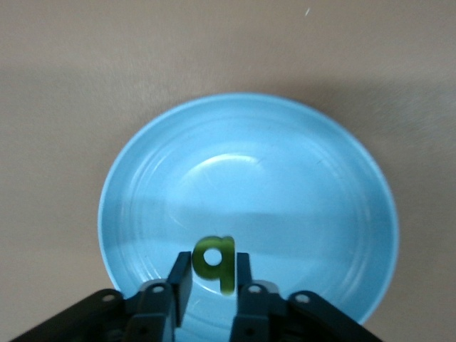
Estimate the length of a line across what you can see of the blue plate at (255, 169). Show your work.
Physical span: about 18.8 cm
Edges: (104, 185), (396, 217)
Apparent span = sqrt((396 - 104)^2 + (217 - 185)^2) = 294 px
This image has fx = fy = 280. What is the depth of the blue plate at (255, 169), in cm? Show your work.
Depth = focal length * physical span / apparent span = 280 * 18.8 / 294 = 17.9 cm
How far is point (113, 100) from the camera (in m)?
0.196
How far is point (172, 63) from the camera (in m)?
0.185
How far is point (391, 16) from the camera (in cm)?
16.5
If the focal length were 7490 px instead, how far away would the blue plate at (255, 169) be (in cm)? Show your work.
Depth = focal length * physical span / apparent span = 7490 * 18.8 / 294 = 479.0 cm
